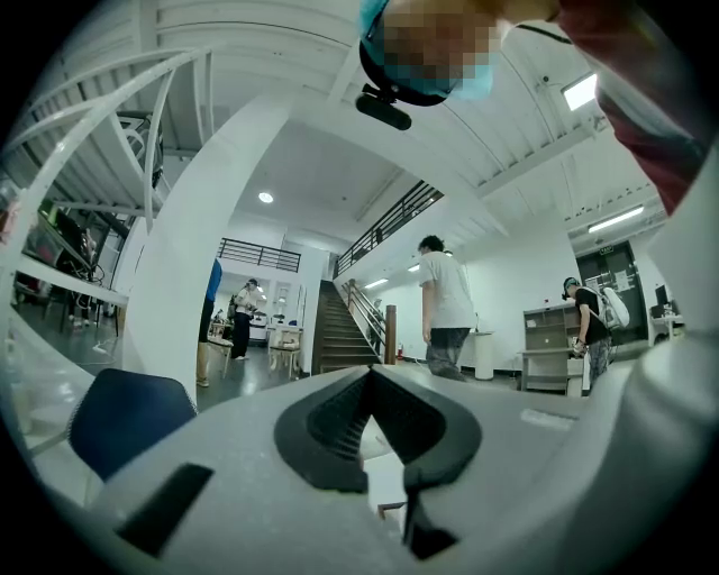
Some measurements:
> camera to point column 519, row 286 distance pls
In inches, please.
Looks like 85.5 in.
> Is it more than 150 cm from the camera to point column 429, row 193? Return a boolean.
true
